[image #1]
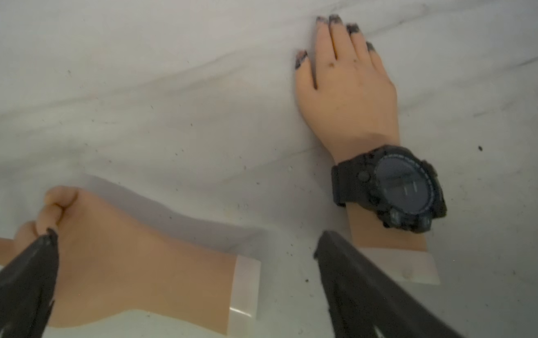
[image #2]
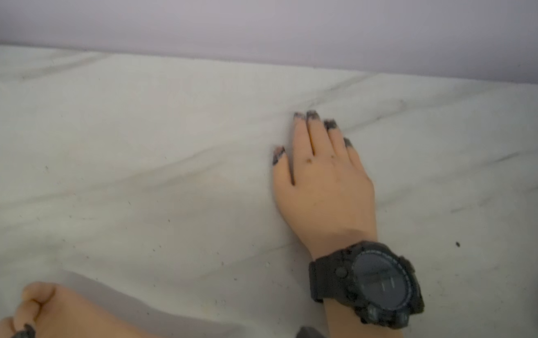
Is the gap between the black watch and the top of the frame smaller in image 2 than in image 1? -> no
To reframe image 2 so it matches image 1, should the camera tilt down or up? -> down
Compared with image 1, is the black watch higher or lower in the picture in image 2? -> lower
